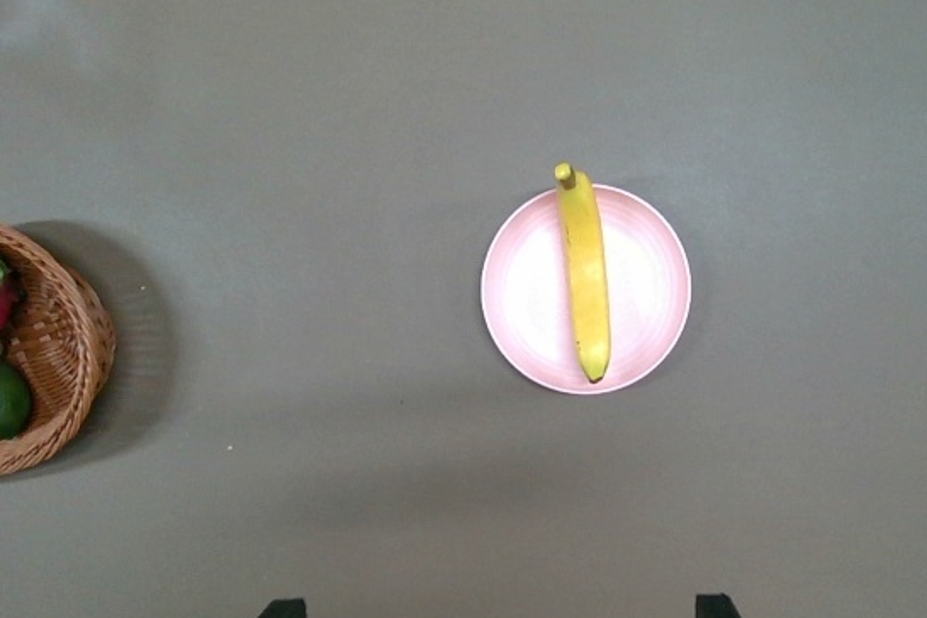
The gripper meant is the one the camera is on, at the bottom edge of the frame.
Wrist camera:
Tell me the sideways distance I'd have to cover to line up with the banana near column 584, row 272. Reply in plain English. Laterally, the banana near column 584, row 272 lies away from the gripper tips by 4.9 centimeters to the right.
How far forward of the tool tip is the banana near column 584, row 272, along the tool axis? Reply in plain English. To be level with the banana near column 584, row 272, the gripper must still advance 43.2 centimeters.
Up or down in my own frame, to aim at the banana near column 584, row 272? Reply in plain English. Aiming the end effector at the banana near column 584, row 272 requires, in the camera image, a move up.
